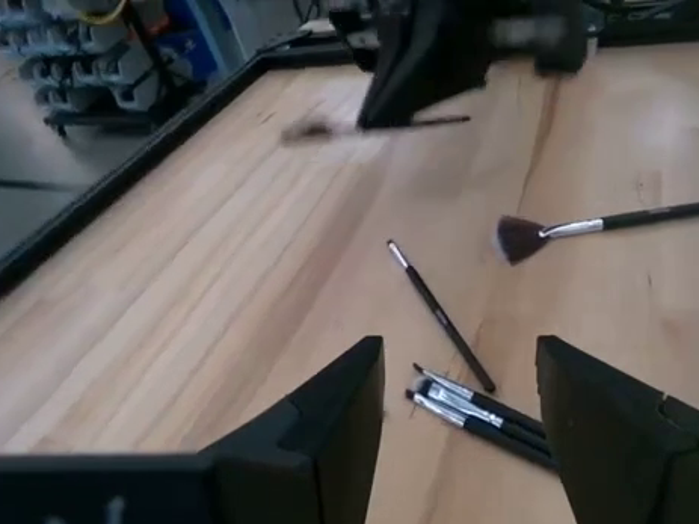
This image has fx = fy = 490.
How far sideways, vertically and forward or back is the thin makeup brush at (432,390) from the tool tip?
Go 0.3 centimetres left, 8.4 centimetres down and 11.8 centimetres forward.

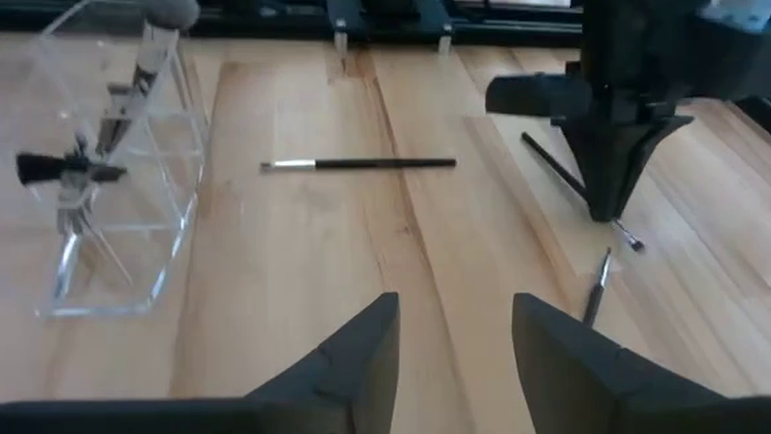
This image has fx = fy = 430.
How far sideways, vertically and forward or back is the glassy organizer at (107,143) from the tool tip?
Go 16.0 centimetres left, 2.7 centimetres up and 11.0 centimetres forward.

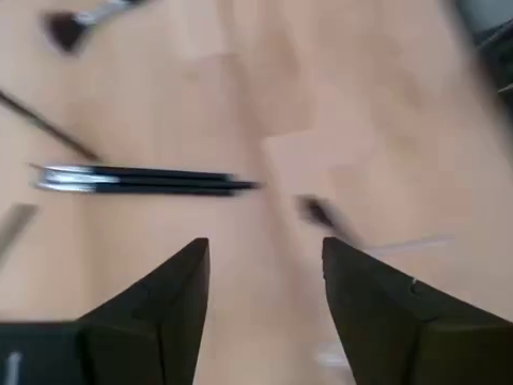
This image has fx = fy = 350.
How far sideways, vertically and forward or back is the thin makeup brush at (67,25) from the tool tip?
Go 14.5 centimetres left, 9.0 centimetres up and 20.7 centimetres forward.

